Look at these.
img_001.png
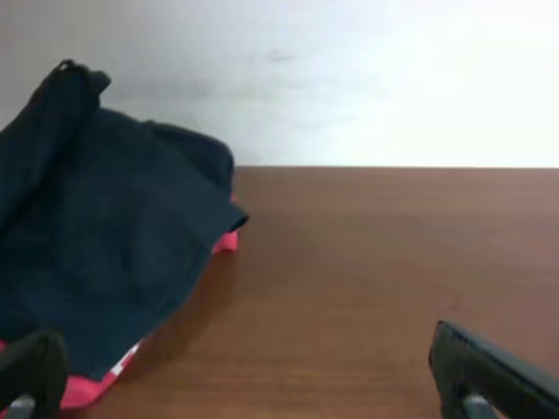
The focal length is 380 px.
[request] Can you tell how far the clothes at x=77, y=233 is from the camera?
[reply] roughly 30cm
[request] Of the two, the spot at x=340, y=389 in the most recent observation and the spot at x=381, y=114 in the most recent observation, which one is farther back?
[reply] the spot at x=381, y=114 in the most recent observation
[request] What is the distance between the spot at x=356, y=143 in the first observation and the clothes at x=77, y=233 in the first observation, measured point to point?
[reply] roughly 44cm
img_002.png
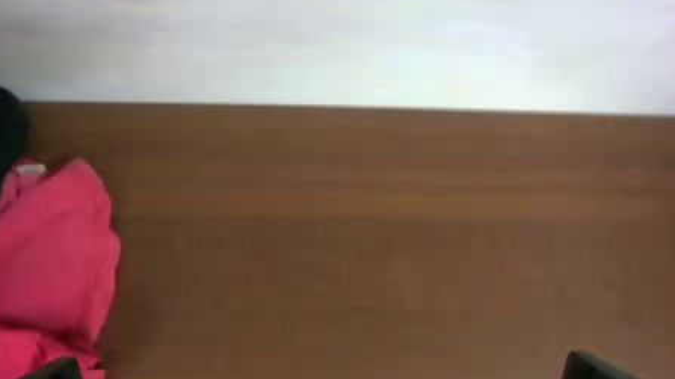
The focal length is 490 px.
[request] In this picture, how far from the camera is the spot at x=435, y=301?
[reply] roughly 53cm
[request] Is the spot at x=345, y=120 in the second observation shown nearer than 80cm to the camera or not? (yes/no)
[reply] yes
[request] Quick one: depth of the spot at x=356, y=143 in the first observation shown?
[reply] roughly 61cm
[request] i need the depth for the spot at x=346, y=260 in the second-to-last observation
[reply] roughly 41cm
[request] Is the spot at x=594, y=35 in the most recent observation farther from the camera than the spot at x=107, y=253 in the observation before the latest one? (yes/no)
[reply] yes
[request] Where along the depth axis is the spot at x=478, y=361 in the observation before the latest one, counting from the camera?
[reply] roughly 8cm
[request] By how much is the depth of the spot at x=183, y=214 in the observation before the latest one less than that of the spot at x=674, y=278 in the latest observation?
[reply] 28cm
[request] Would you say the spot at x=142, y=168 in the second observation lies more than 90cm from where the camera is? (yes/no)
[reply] no
